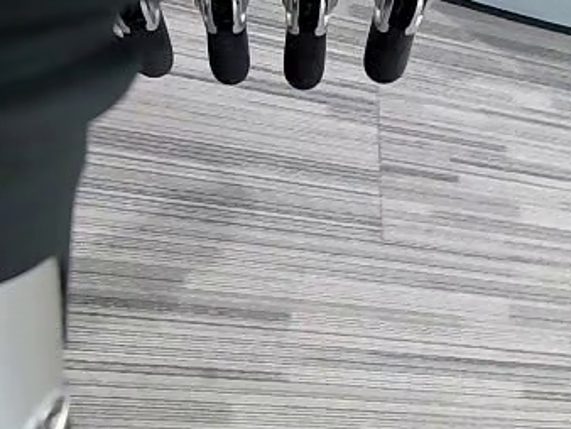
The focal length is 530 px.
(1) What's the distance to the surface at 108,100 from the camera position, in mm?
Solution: About 66 millimetres.
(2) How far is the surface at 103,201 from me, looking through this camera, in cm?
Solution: About 63.0 centimetres.
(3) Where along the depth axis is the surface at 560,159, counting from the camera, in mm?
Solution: About 850 millimetres.
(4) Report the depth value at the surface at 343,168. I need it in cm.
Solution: About 73.2 centimetres.
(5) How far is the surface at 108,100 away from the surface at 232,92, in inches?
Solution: About 26.8 inches.
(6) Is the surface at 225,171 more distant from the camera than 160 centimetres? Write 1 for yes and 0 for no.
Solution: 0
